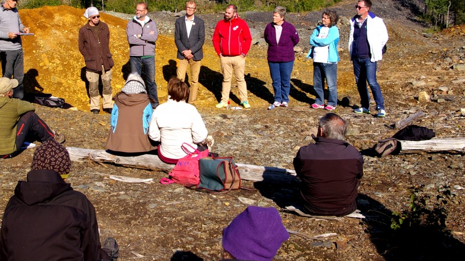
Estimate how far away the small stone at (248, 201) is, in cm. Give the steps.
Edge pixels: (237, 198), (255, 202)
Real size: about 21.0 cm
Apparent size = sqrt((255 - 237)^2 + (202 - 198)^2) = 18 px
Focal length: about 450 px
Distance from the camera = focal length * real size / apparent size = 450 * 21.0 / 18 = 525.0 cm
